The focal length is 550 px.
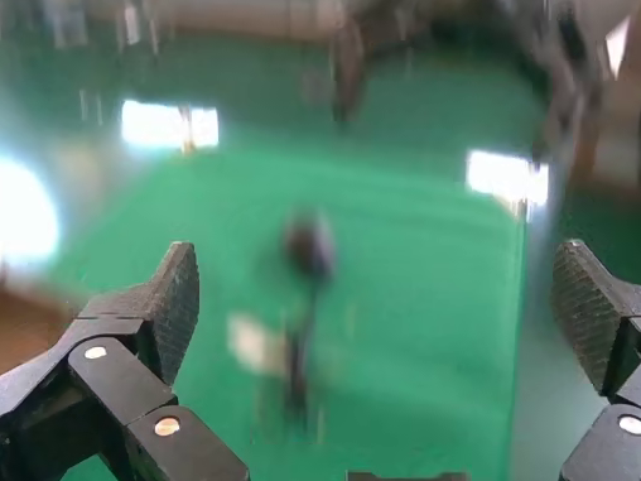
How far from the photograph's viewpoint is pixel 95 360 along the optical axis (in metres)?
0.105

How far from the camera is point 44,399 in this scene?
101mm

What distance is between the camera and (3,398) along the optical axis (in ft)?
0.319

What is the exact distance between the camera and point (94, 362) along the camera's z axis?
0.341 feet

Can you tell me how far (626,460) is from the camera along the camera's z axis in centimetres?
7.6

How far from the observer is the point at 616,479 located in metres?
0.073

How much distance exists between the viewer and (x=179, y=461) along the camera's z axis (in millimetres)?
81
